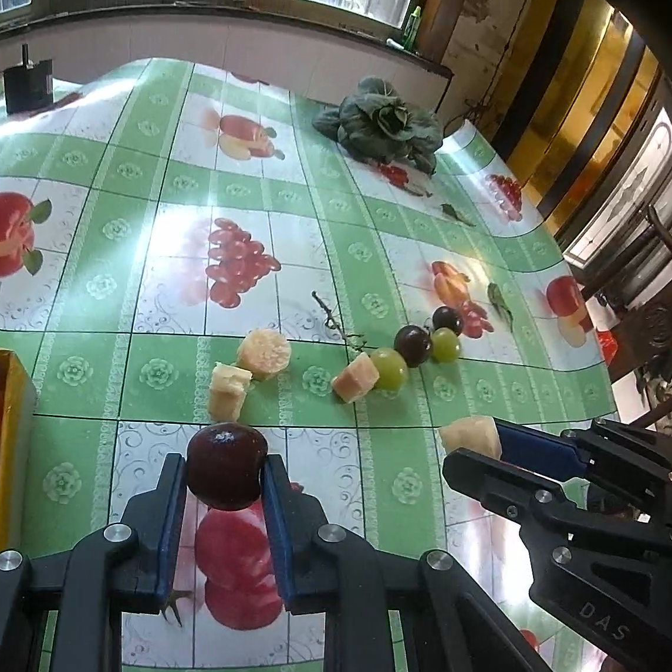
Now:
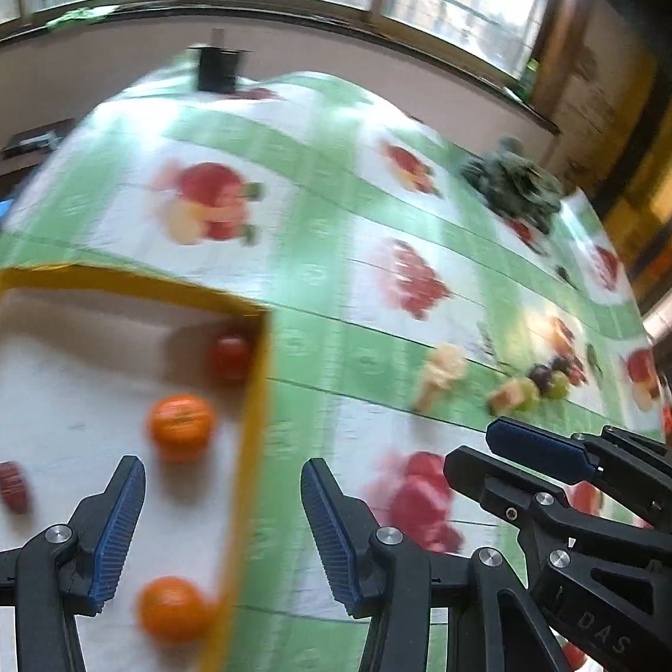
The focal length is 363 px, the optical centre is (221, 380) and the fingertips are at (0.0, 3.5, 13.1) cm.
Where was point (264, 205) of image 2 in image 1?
[53, 223]
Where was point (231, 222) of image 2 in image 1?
[15, 253]
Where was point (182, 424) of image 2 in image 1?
out of view
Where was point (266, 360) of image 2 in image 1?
[11, 406]
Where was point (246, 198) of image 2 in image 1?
[33, 221]
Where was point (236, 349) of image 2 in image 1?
out of view
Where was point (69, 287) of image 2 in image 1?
out of view
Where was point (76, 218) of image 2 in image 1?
out of view
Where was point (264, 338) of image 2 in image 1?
[10, 383]
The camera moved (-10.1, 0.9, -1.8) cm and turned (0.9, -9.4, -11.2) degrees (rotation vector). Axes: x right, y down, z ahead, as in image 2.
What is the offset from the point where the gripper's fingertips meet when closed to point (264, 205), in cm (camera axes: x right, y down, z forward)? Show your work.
Same point in image 1: (53, 223)
Lens distortion: too large to triangulate
Depth by eye ≈ 27.7 cm
Right of the camera ≈ 3.6 cm
Down from the camera ≈ -14.7 cm
From the fingertips = (right, down, depth) - fingertips = (3.6, -14.7, 27.7) - (0.0, 3.5, 13.1) = (3.6, -18.2, 14.6) cm
Would closing now pinch that exact spot? no
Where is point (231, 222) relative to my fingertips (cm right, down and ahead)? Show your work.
Same point in image 1: (15, 253)
Lens distortion: too large to triangulate
Depth by eye ≈ 26.6 cm
Right of the camera ≈ 0.8 cm
Down from the camera ≈ -12.4 cm
From the fingertips = (right, down, depth) - fingertips = (0.8, -12.4, 26.6) - (0.0, 3.5, 13.1) = (0.8, -15.9, 13.5) cm
Would closing now pinch that exact spot? no
